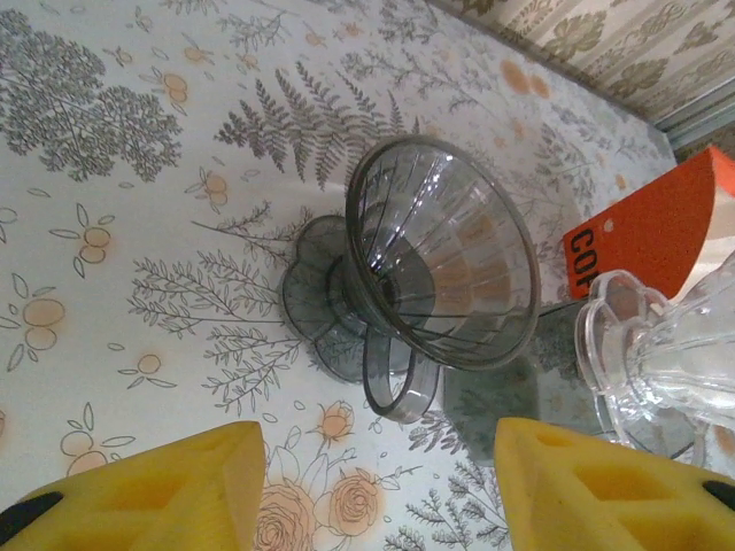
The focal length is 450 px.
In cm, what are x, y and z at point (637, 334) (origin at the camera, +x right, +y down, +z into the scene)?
(12.2, 2.7, 20.4)

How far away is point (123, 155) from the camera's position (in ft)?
0.679

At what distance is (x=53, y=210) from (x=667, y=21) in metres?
0.621

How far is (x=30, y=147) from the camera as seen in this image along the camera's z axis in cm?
18.7

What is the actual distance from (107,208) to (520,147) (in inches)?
13.32

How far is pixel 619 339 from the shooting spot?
0.652 ft

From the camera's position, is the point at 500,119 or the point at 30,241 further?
the point at 500,119

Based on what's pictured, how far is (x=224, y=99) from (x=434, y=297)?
15.9cm

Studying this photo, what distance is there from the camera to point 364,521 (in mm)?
213

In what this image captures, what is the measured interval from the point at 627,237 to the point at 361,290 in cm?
25.6

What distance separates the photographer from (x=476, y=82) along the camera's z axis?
0.399 m

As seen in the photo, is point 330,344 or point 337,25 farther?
point 337,25

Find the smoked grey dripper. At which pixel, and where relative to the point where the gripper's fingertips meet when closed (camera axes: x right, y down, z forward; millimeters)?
[442, 253], offset (35, -46, 137)

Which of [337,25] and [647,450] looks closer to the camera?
[647,450]

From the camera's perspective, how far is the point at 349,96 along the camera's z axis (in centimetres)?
30.3

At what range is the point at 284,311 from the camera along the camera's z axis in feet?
0.741

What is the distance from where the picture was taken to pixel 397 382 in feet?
0.815

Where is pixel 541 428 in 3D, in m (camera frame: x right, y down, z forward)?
(0.032, 0.028, 0.083)
